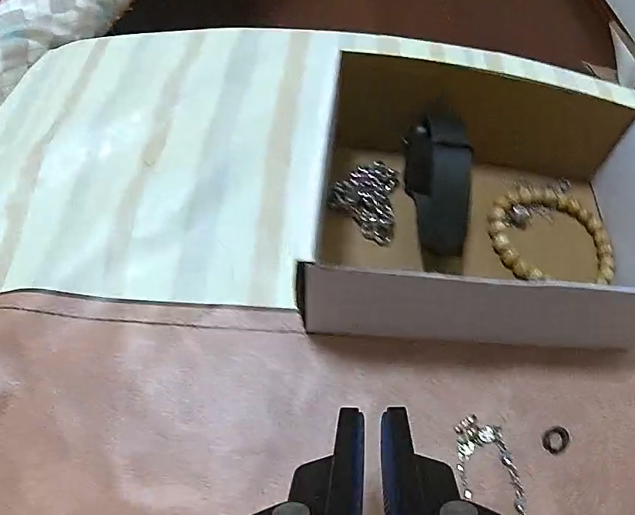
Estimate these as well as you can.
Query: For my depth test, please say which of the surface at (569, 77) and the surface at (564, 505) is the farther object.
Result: The surface at (569, 77)
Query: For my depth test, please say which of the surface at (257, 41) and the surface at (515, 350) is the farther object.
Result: The surface at (257, 41)
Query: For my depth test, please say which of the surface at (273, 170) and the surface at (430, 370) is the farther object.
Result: The surface at (273, 170)
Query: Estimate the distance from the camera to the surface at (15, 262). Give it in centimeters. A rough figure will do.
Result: Approximately 23 cm
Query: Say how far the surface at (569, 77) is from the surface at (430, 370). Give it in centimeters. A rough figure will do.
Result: Approximately 27 cm
